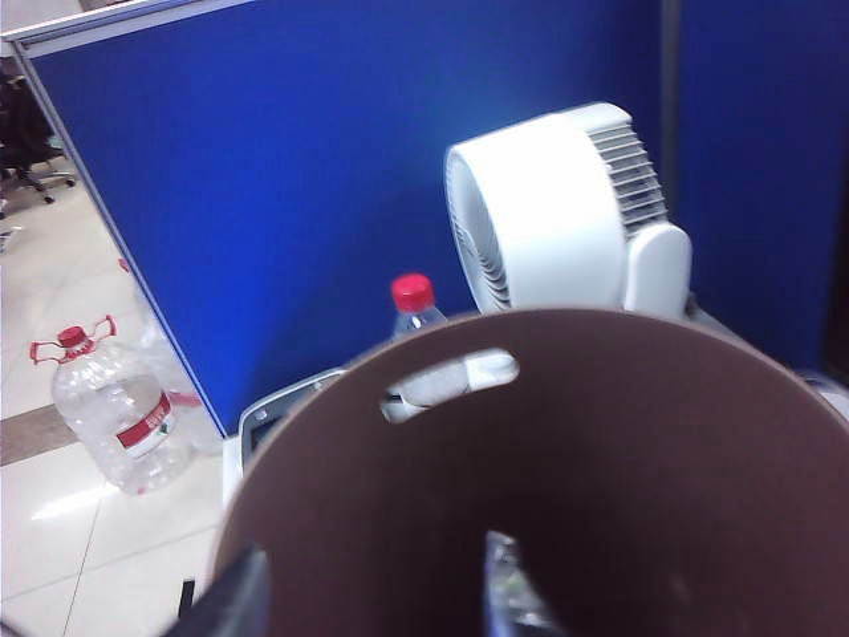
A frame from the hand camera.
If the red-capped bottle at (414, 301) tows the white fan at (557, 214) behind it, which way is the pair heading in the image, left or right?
left

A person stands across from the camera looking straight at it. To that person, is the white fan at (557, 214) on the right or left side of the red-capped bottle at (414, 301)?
left

